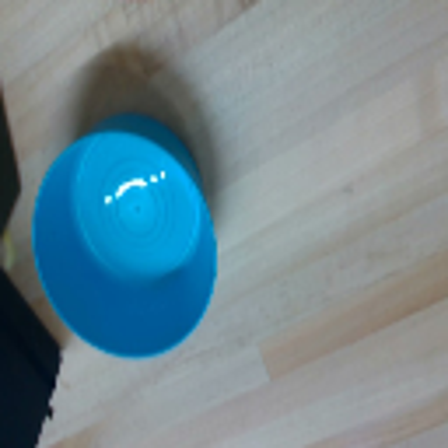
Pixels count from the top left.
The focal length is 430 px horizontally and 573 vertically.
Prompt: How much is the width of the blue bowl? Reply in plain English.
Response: About 11 cm, judging by the image.

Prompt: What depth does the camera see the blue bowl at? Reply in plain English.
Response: Approximately 31 cm.

